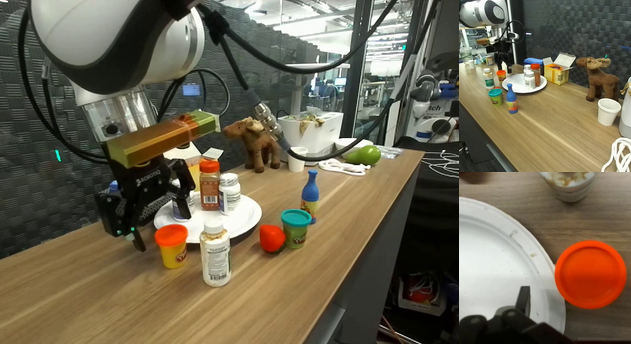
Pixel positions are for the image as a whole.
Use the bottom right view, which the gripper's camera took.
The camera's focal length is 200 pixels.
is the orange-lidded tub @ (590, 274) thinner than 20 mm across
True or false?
false
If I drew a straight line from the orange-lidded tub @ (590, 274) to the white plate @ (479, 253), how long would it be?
Between the orange-lidded tub @ (590, 274) and the white plate @ (479, 253), the distance is 119 mm.
